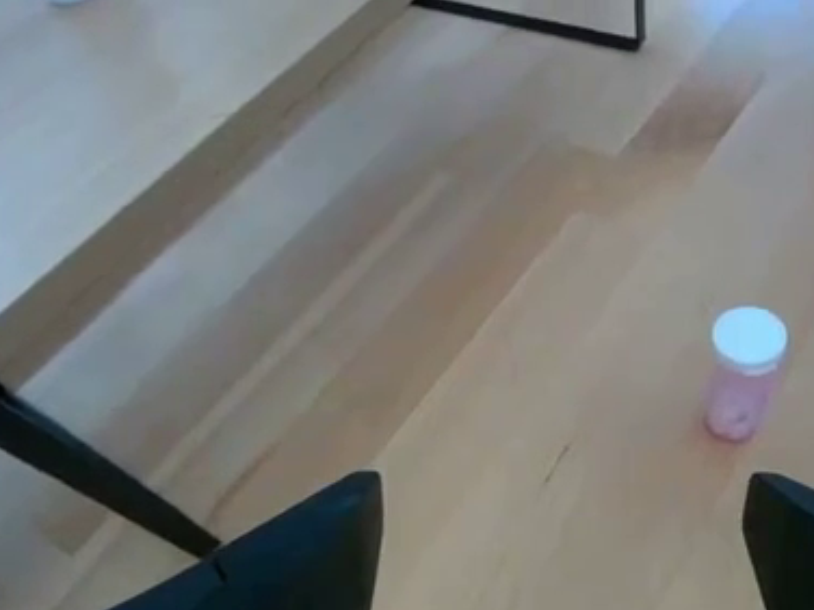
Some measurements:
will need to grip the small bottle at [747, 332], how wide is it 2.2 cm
